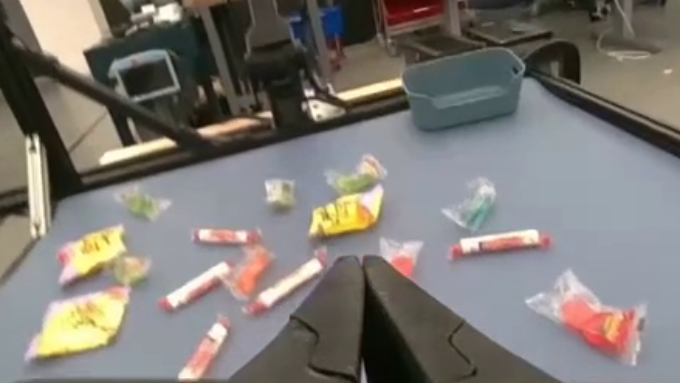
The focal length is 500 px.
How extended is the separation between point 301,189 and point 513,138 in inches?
10.19

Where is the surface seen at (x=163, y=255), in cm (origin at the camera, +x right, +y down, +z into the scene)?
(-19.0, 6.8, 53.0)

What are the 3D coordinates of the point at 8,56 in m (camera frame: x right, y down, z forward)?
(-0.444, -0.180, 0.646)

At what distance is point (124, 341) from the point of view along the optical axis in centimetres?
41.5

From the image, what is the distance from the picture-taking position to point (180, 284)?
47.3 cm

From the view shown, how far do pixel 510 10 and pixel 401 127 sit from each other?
339.8 cm

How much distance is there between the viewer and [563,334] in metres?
0.335

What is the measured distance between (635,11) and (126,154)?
4.395 metres

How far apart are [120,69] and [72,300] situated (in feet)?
7.396

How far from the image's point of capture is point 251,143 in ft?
2.463

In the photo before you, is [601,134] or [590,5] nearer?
[601,134]

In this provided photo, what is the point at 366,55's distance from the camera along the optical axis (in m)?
4.083

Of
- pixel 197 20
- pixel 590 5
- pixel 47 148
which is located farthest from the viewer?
pixel 590 5

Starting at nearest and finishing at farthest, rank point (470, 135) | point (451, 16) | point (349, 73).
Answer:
point (470, 135)
point (451, 16)
point (349, 73)

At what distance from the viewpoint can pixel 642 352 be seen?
312 millimetres

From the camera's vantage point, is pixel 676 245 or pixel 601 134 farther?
pixel 601 134

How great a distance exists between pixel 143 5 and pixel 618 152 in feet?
8.702

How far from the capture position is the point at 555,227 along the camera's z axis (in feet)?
1.433

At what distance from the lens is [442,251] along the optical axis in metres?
0.440

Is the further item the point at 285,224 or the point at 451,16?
the point at 451,16

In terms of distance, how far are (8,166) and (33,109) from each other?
328.3 cm

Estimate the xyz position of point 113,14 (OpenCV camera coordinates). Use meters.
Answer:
(-2.042, -1.592, 4.406)

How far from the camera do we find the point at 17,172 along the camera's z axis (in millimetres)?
3300
